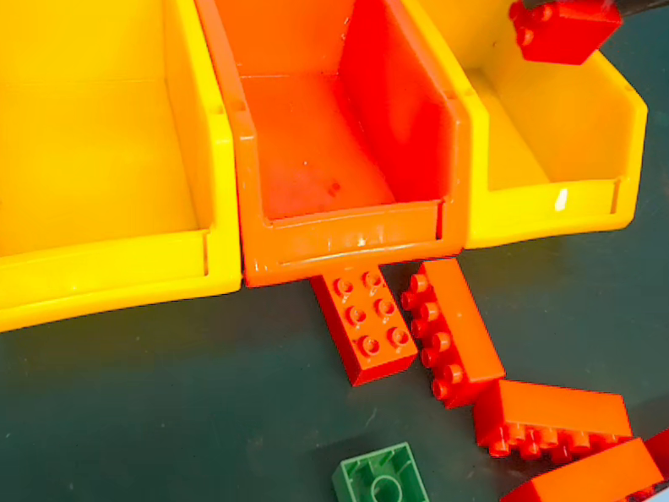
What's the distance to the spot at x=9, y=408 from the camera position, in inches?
Estimated at 9.3 inches.
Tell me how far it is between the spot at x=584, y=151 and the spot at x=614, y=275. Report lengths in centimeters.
Roughly 7.4 centimeters in a straight line.
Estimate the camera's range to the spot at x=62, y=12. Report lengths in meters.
Looks like 0.300 meters.
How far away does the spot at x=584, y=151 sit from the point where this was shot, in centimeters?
That's 35.3 centimeters.
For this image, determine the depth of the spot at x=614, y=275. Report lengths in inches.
That's 14.0 inches.
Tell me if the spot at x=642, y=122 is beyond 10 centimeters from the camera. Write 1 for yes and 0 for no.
1
